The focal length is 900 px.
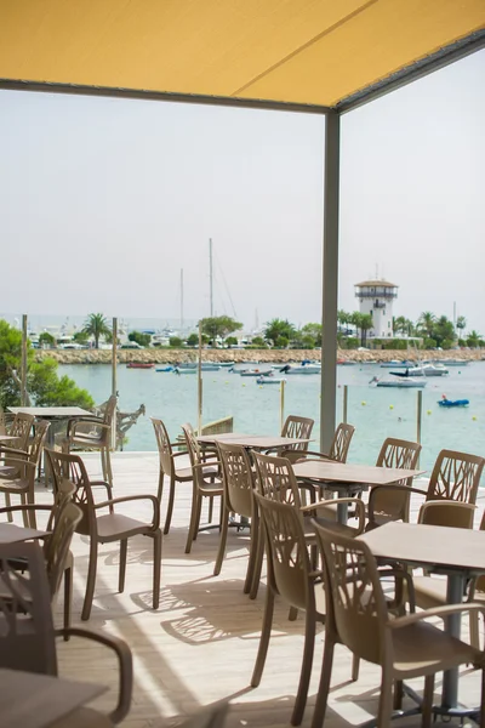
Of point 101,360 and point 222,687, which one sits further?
point 101,360

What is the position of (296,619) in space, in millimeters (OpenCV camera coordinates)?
(324, 1534, 5418)

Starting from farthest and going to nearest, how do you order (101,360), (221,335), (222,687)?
(221,335), (101,360), (222,687)

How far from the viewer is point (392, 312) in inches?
1652

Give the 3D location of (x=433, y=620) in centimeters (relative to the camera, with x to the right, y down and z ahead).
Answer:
(117, 157, 550)

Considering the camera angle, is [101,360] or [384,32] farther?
[101,360]

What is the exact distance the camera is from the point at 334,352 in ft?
31.6

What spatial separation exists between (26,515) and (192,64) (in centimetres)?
417

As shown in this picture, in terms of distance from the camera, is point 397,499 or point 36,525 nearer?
point 397,499

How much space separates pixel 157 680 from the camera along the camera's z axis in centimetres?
445

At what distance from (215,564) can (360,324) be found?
3079 centimetres

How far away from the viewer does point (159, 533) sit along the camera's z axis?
18.6 feet

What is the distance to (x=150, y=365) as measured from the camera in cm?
2338

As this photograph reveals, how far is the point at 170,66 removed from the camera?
809 centimetres

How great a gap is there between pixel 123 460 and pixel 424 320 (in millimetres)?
35380

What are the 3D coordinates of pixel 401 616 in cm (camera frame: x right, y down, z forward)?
(63, 99, 354)

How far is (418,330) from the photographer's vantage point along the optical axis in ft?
147

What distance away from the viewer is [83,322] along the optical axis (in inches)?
636

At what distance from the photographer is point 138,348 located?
757 inches

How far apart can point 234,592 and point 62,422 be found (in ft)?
19.6

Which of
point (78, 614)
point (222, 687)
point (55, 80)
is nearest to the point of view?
point (222, 687)

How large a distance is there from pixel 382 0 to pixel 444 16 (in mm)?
597

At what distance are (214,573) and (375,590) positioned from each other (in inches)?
133
